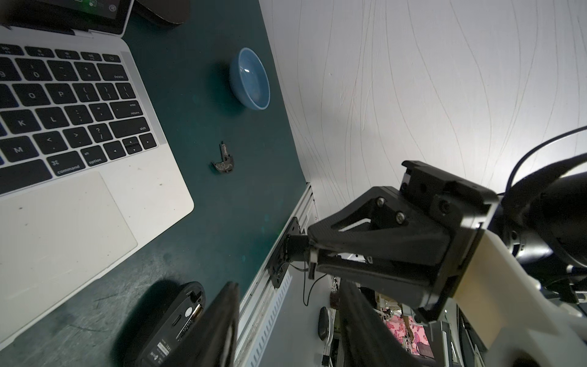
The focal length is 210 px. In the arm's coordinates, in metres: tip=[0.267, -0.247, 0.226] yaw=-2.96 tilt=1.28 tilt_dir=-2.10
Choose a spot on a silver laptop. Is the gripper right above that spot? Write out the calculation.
Silver laptop: at (94, 193)
Spot straight below the gripper: (71, 276)
Gap right in the picture ~ -0.002 m
Gap up in the picture ~ 0.071 m
Picture right, in the arm's axes = (cos(yaw), sin(yaw)) = (cos(-2.96), sin(-2.96)) = (-0.984, -0.181)
Picture up, in the arm's axes = (-sin(yaw), cos(yaw)) = (0.181, -0.984)
Move = gap right * picture right + gap up * picture up = -0.002 * (-0.984, -0.181) + 0.071 * (0.181, -0.984) = (0.015, -0.070) m
New position = tip + move = (0.267, -0.247) + (0.015, -0.070) = (0.282, -0.317) m
Length of the move = sqrt(0.015**2 + (-0.070)**2) = 0.072 m
Lined up (within 0.02 m)? 0.072 >= 0.02, so no
